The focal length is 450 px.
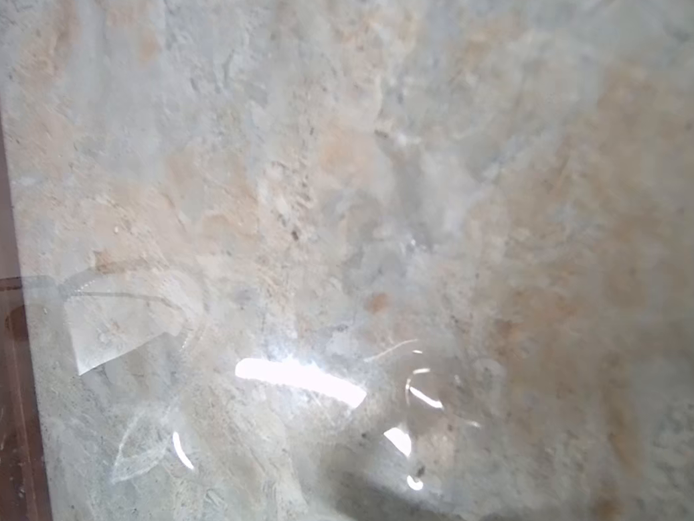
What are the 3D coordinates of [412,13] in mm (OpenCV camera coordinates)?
(12, -41, 86)

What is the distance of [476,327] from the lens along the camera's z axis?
0.085 meters

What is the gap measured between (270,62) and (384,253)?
47 millimetres

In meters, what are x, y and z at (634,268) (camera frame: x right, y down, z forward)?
(0.046, 0.001, 0.071)

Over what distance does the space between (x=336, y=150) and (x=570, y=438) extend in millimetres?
70

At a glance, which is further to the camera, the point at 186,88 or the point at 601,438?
the point at 186,88

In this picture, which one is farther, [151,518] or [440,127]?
[151,518]

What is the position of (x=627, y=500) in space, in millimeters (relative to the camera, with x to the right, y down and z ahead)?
(49, 39, 73)

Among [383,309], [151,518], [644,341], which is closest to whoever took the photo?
[644,341]

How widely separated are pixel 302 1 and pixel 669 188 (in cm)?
7.6

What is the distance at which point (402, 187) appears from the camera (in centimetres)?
9.0

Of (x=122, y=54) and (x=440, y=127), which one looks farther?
(x=122, y=54)

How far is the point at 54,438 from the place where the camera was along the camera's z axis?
0.561ft

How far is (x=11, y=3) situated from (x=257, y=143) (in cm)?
10.2

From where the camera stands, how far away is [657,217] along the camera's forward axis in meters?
0.069

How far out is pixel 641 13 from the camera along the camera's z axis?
6.8cm

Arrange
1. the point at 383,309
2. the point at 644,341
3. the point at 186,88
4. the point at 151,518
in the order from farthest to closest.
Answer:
the point at 151,518, the point at 186,88, the point at 383,309, the point at 644,341

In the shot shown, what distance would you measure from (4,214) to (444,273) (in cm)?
16.3

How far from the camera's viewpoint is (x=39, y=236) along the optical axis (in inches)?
6.23

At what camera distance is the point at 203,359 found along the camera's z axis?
0.407 ft

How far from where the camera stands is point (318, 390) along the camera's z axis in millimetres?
105

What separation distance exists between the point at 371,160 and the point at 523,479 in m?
0.066

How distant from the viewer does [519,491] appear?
83 millimetres
